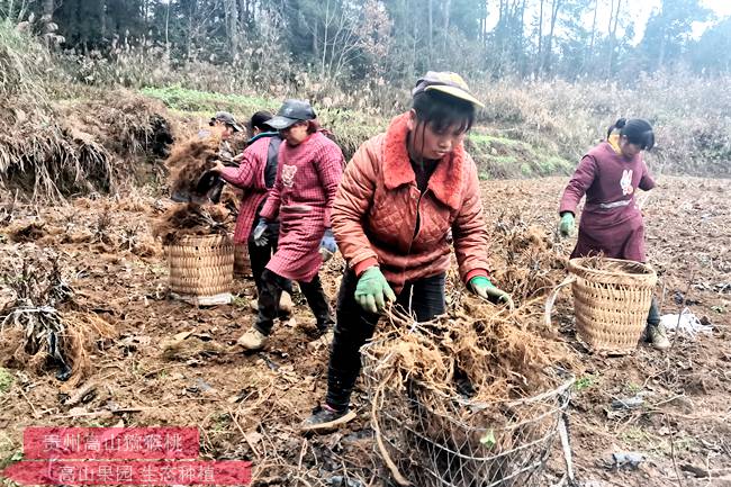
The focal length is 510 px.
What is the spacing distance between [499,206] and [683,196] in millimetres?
4637

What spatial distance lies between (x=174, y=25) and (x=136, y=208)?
14707mm

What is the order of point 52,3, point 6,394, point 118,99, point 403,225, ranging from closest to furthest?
1. point 403,225
2. point 6,394
3. point 118,99
4. point 52,3

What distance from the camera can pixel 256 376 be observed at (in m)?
3.20

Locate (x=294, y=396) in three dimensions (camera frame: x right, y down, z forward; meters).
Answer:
(-0.42, 0.90, 3.01)

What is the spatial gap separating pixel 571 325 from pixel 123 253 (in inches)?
175

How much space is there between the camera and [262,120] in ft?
14.5

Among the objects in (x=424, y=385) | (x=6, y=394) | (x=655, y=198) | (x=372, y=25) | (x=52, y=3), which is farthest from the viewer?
(x=372, y=25)

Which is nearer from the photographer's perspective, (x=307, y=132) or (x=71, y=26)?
(x=307, y=132)

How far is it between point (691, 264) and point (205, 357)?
17.1 ft

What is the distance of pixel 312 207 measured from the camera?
11.4 feet

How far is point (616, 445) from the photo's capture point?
2.69m

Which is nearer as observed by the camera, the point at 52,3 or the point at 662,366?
the point at 662,366

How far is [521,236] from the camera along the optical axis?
201 inches

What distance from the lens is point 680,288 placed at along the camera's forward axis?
199 inches

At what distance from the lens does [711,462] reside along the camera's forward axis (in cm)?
260

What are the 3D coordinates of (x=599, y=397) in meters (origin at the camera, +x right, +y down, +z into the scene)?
(1.44, 0.95, 3.14)

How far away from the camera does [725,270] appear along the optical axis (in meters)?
5.64

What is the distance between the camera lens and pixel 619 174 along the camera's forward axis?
3900 mm

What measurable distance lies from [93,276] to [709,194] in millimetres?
11791

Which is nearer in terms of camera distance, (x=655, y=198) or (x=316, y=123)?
(x=316, y=123)

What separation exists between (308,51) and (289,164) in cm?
2015

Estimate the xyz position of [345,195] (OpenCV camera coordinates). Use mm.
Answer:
(-86, -210, 2225)
